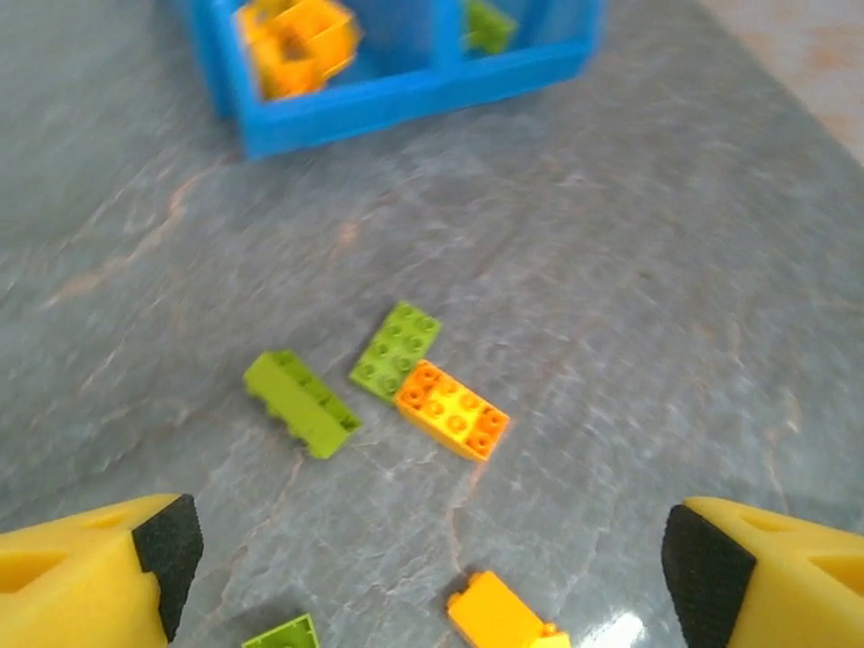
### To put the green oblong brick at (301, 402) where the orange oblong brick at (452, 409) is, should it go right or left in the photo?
right

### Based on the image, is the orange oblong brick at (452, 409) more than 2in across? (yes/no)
No

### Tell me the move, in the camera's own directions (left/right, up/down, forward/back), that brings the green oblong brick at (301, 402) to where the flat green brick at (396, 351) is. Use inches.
right 1.9, up 1.0, forward 2.0

